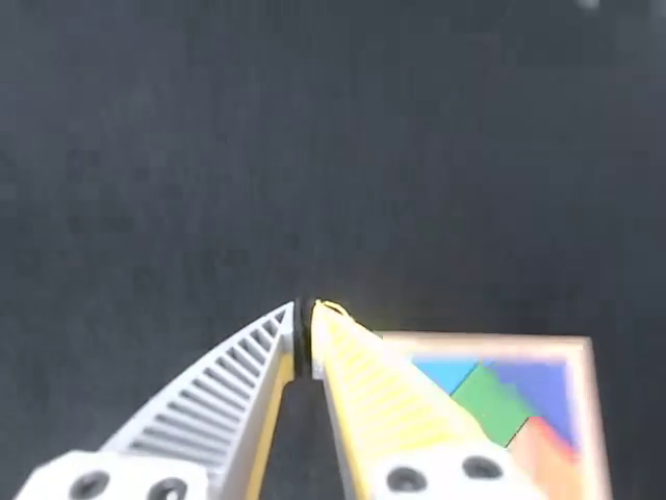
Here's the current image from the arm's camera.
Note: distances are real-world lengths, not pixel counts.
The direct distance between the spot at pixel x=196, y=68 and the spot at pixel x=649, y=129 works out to 273 mm.
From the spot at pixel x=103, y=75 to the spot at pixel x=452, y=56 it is 201 mm.
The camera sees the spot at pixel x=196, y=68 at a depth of 269 mm.
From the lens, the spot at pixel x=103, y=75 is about 262 mm away.
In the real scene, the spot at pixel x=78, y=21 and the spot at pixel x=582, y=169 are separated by 300 mm, point to point.
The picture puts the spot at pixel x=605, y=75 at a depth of 294 mm.
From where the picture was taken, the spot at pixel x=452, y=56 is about 287 mm away.
